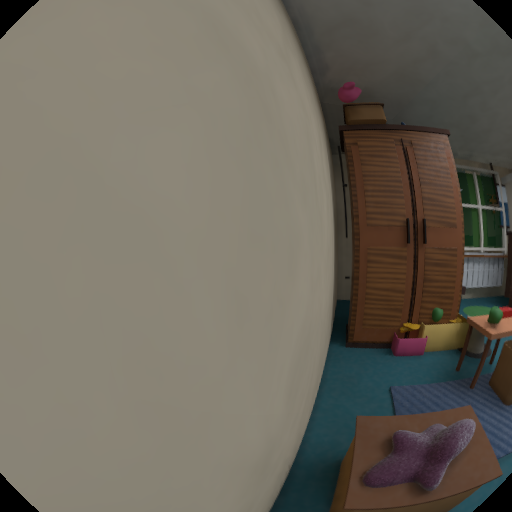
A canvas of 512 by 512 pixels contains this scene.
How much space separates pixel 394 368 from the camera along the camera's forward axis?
3.883ft

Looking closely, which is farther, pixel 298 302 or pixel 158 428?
pixel 298 302

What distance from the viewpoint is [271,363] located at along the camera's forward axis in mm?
228

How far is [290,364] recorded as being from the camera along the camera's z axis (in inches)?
12.66

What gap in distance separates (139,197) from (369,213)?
1.84 meters

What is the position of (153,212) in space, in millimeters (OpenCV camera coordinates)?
(-46, -20, 82)

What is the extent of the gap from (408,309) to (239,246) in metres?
1.95

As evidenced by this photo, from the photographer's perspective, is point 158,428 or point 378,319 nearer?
point 158,428

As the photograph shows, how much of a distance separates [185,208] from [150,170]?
0.095 ft

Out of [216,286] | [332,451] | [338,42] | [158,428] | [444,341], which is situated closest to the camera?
[158,428]

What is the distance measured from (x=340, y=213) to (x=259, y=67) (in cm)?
350.7

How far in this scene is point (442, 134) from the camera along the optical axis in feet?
3.72

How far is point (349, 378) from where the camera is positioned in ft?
3.95

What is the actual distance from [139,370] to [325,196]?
3.401ft

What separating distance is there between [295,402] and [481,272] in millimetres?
4288

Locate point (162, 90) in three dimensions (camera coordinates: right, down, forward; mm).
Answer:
(-50, -88, 74)

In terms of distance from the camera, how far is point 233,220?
0.15m

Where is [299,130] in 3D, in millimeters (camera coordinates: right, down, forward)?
(102, -296, 405)

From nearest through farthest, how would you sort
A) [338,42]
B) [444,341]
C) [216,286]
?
[216,286], [338,42], [444,341]

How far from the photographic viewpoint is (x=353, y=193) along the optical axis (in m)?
1.62

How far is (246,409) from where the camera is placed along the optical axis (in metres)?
0.17

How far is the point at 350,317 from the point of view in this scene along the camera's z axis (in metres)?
1.79

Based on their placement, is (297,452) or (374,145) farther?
(374,145)
